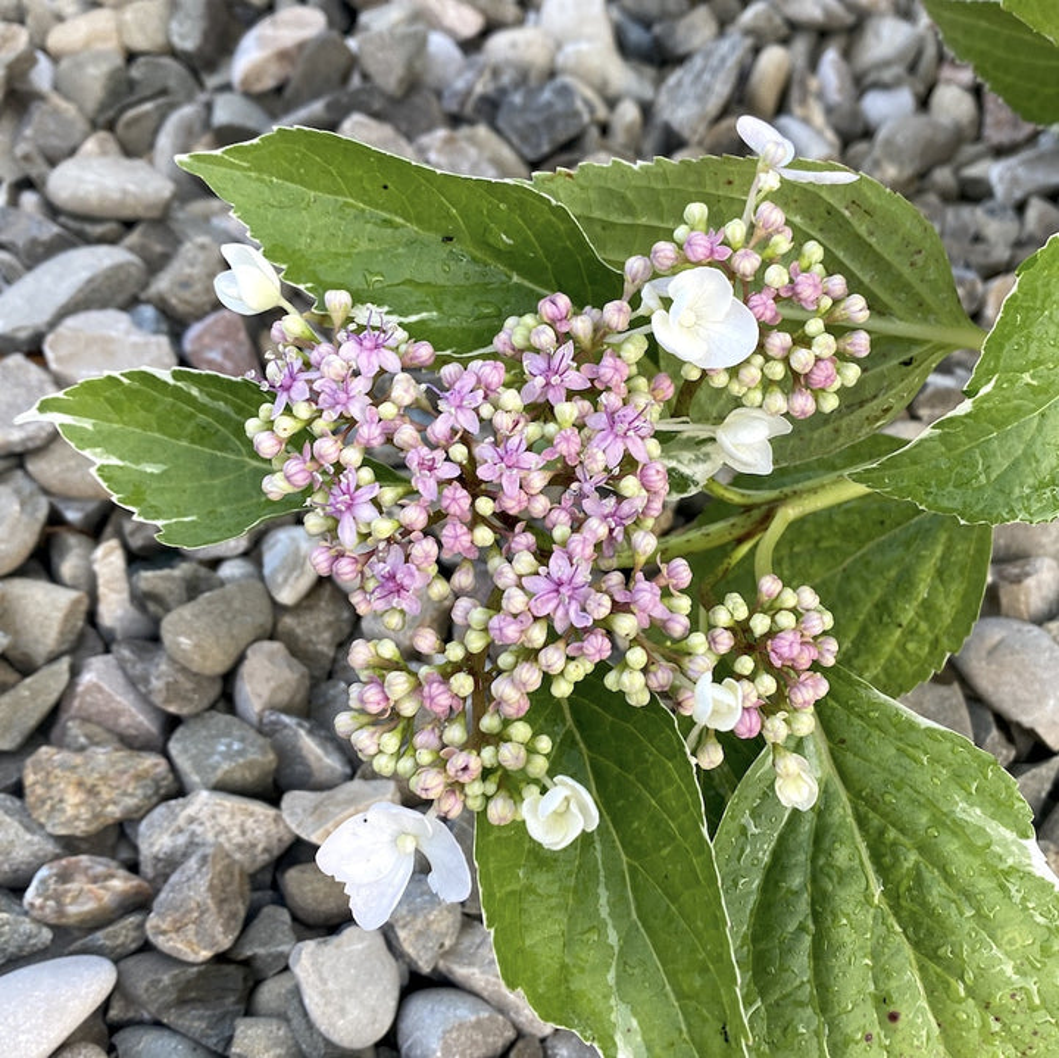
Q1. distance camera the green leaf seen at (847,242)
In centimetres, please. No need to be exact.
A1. It's roughly 32 centimetres from the lens.

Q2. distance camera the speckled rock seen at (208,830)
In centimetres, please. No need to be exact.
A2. It's roughly 33 centimetres from the lens.

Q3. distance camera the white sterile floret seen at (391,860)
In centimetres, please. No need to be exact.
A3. It's roughly 27 centimetres from the lens.

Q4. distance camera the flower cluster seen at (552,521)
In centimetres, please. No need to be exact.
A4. It's roughly 27 centimetres from the lens.

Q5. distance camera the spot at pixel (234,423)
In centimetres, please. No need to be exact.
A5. It's roughly 30 centimetres from the lens.

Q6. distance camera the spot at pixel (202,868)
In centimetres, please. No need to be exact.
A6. It's roughly 32 centimetres from the lens.

